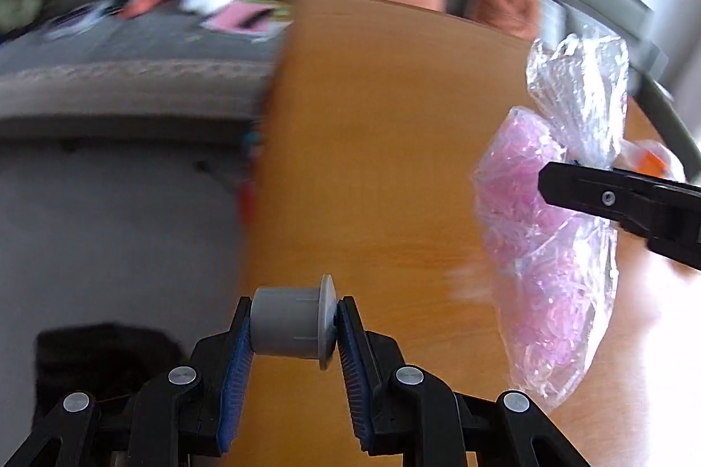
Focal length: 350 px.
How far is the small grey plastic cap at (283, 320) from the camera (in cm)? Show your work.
True span ≈ 2.5 cm
Edges: (250, 319), (334, 322)
Apparent span = √((334 − 250)² + (322 − 319)²) = 84 px
Distance = focal length × true span ÷ apparent span = 350 × 2.5 ÷ 84 = 10.4 cm
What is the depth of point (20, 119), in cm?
88.0
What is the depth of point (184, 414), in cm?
6.7
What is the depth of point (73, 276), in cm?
89.4
